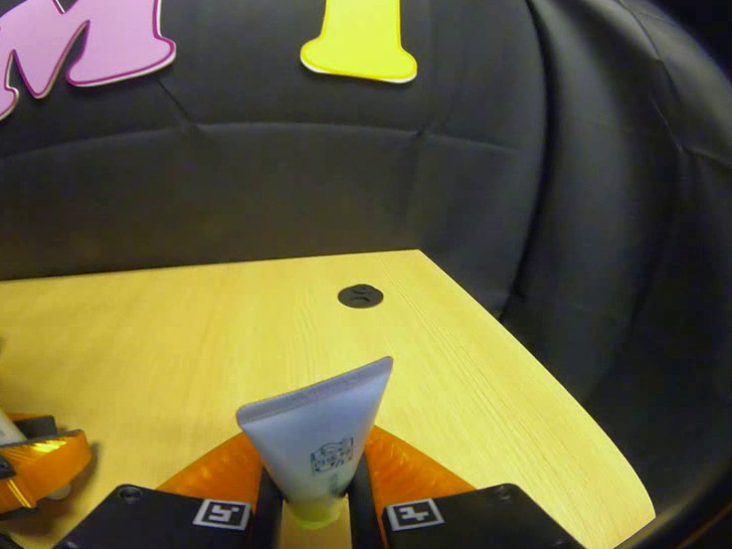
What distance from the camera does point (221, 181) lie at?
0.365 metres

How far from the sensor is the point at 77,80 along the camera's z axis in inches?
7.84

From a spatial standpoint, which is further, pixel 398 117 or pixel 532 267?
pixel 532 267

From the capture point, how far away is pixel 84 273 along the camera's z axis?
1.220ft

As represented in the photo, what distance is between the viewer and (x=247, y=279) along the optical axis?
1.336ft

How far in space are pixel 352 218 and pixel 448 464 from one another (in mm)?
373

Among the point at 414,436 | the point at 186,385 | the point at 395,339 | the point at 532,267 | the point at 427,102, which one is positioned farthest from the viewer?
the point at 532,267

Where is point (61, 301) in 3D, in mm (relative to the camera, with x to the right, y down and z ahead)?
(-425, 42, 304)

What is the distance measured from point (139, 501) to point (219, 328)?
26.8cm

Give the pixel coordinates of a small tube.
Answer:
[320,431]

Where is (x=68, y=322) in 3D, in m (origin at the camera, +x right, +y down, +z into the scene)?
(-0.360, 0.067, 0.267)

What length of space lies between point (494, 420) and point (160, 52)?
539mm

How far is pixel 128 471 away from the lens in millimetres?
132

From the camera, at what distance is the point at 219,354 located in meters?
0.266

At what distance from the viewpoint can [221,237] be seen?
0.413 m

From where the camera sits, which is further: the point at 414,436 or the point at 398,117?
the point at 398,117

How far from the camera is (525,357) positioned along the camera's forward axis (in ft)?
0.927

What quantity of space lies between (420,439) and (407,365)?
0.085 m
